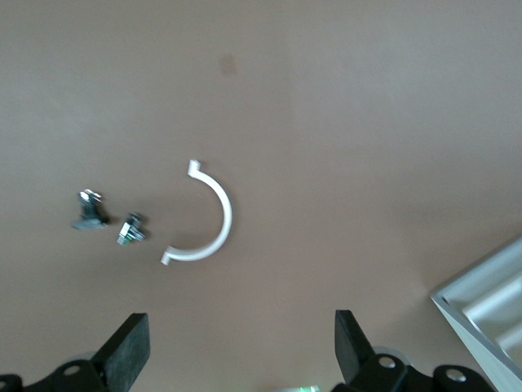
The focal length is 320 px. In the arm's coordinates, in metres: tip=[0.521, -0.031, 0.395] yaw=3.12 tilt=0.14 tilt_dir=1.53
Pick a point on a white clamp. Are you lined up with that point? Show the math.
White clamp: at (182, 255)
Going straight down, the gripper lands at: (258, 183)
Gap right in the picture ≈ -0.139 m
Gap up in the picture ≈ -0.125 m
Picture right, in the arm's axes = (cos(yaw), sin(yaw)) = (cos(3.12), sin(3.12)) = (-1.000, 0.022)
Picture up, in the arm's axes = (-sin(yaw), cos(yaw)) = (-0.022, -1.000)
Move = gap right × picture right + gap up × picture up = -0.139 × (-1.000, 0.022) + (-0.125) × (-0.022, -1.000) = (0.142, 0.122) m
Target = tip + move = (0.521, -0.031) + (0.142, 0.122) = (0.663, 0.091) m
Distance to move = √(0.142² + 0.122²) = 0.187 m
Lined up (within 0.02 m)? 0.187 ≥ 0.02, so no
